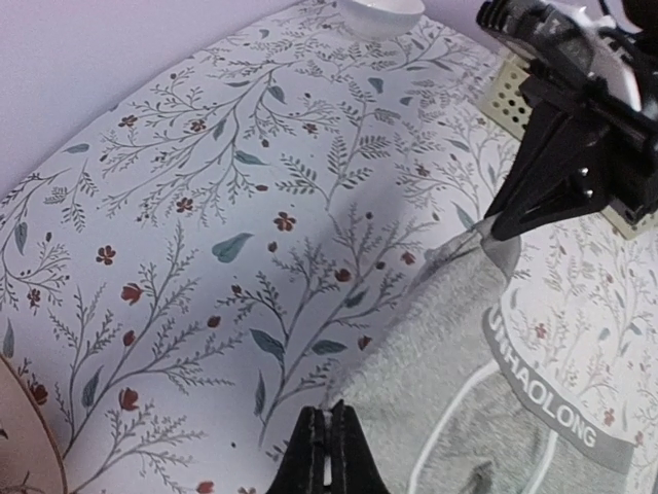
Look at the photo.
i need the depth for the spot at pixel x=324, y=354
0.225m
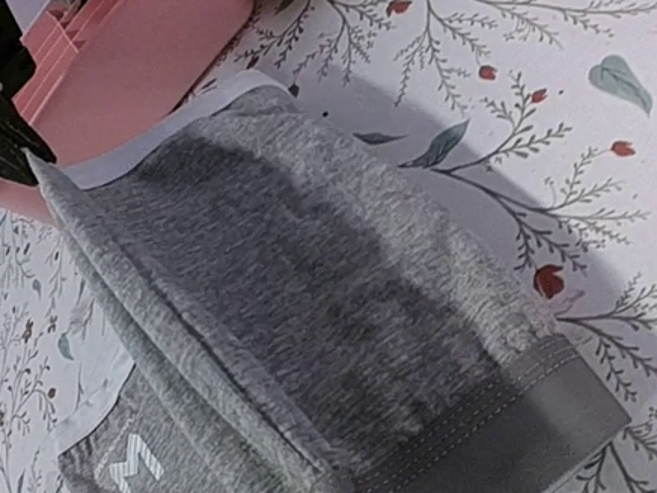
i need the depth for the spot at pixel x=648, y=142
0.152m
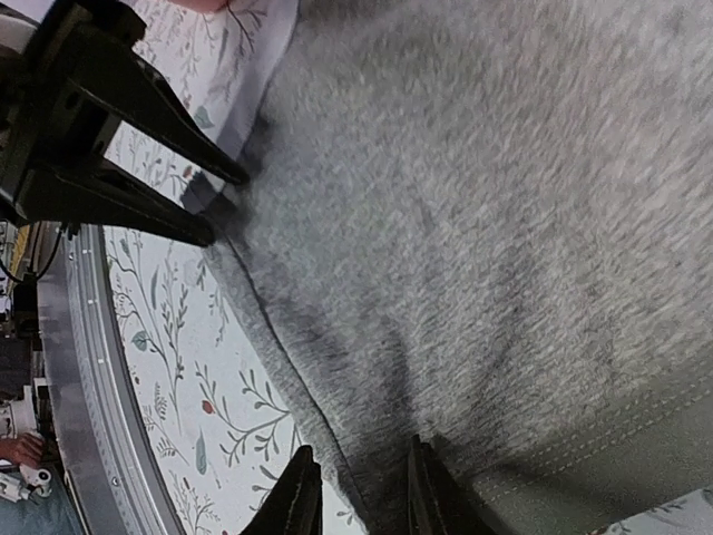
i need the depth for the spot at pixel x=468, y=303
0.093m
